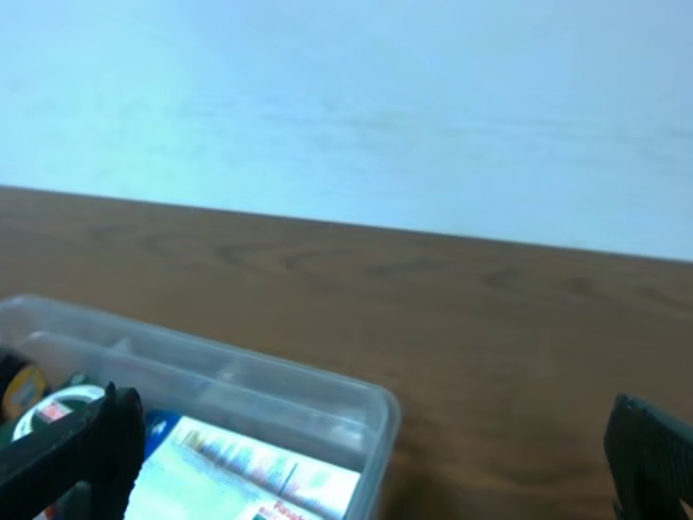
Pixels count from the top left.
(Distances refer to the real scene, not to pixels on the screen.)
- Calculate the distance from point (583, 386) to point (111, 135). Roughly is fine. Spell it out.
- Sixty-eight centimetres
- Next: point (111, 135) or point (455, 373), which is closer to the camera?
- Point (455, 373)
- In terms of distance to the camera, which is greater: point (327, 395) or point (262, 201)?
- Point (262, 201)
- is point (192, 52) more distant from the lens than point (393, 475)
Yes or no?
- Yes
- I want to know how far point (583, 386) is from the camera. Roughly is fine. Spell it out.
- Thirty-nine centimetres
